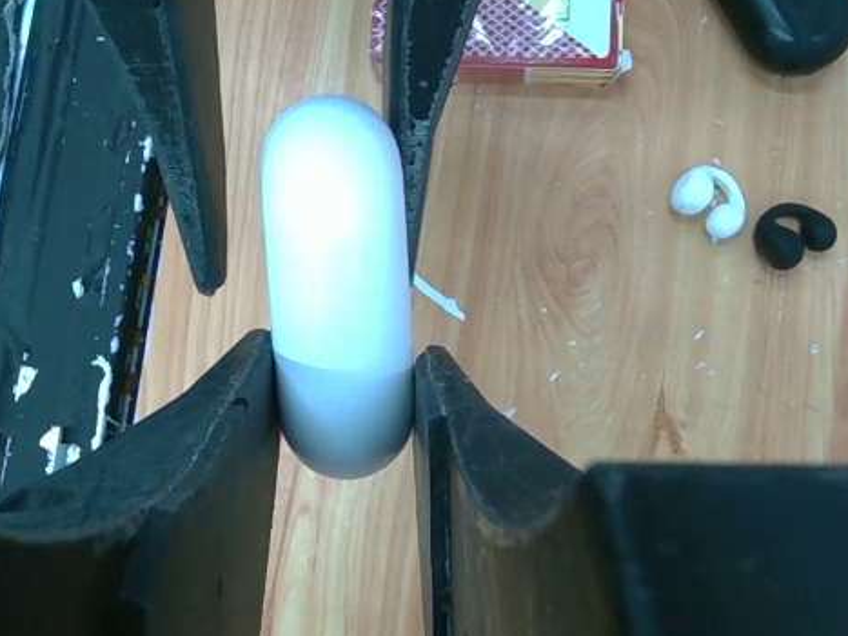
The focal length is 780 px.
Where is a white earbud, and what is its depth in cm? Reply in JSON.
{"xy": [705, 180], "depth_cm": 27.5}
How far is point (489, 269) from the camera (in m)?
0.296
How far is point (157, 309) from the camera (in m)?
0.314
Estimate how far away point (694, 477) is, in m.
0.035
